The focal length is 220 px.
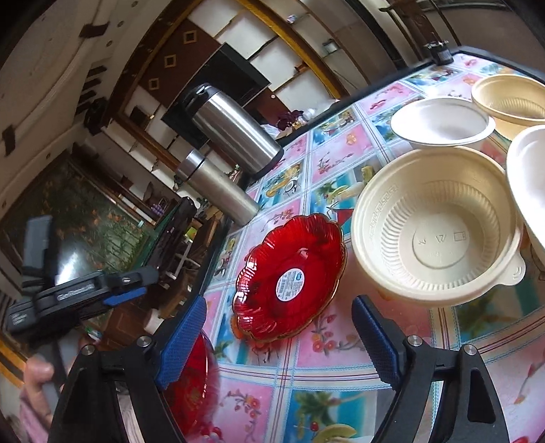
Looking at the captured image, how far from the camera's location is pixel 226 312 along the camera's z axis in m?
0.308

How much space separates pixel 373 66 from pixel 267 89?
3.811 ft

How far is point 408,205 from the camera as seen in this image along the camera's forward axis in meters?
0.189

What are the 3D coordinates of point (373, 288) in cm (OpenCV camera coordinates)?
(9.1, 5.9, 17.4)

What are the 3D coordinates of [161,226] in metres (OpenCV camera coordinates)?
(-1.007, 0.036, 1.801)

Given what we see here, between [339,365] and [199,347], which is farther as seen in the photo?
[199,347]

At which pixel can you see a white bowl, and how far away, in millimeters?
(442,124), 199 millimeters

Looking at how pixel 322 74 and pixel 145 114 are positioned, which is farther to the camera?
pixel 145 114

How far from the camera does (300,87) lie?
6.698ft

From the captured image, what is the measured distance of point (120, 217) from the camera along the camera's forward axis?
2.805 meters

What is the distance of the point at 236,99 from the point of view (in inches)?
83.41

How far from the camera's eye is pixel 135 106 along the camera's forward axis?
227.0 cm

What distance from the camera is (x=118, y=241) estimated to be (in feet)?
8.669

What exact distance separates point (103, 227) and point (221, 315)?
328.4 centimetres

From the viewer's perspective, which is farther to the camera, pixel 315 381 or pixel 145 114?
pixel 145 114

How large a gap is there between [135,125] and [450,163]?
341.3 cm

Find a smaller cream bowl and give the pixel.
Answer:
[516, 100]

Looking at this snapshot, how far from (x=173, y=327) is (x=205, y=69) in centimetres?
254.8

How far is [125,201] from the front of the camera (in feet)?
9.843
